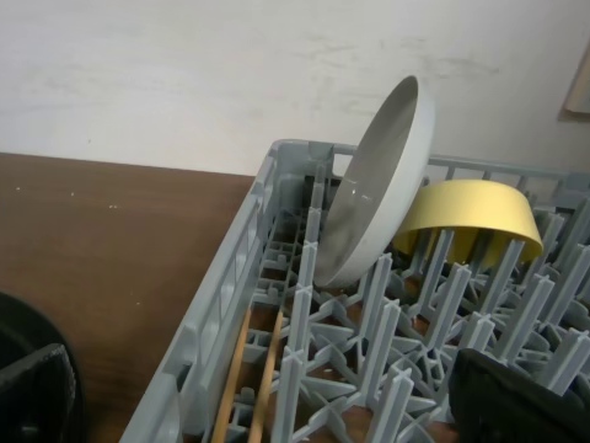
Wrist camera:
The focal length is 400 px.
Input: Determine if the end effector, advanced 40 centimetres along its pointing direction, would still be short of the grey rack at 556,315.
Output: no
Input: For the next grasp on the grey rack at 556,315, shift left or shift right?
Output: I'd say right.
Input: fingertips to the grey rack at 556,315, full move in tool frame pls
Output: Shift 26.0 centimetres right, 14.9 centimetres down and 21.2 centimetres forward.
